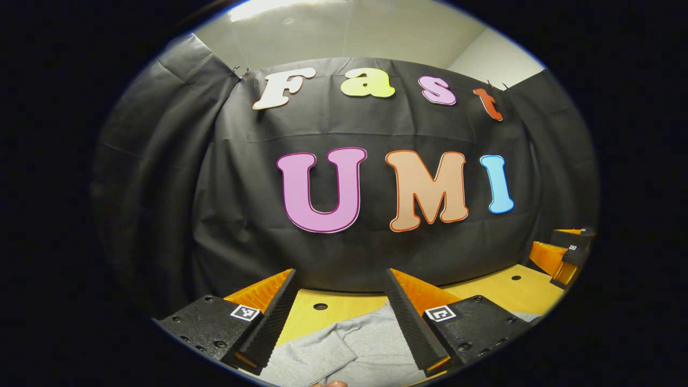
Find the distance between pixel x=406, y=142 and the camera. 0.577 metres
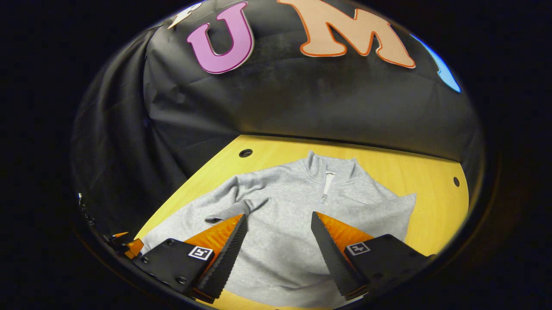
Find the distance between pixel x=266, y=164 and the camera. 0.462 metres
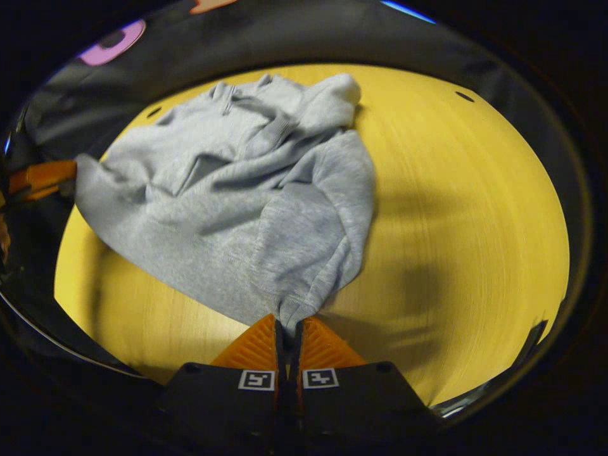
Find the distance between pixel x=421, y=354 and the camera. 0.125 metres
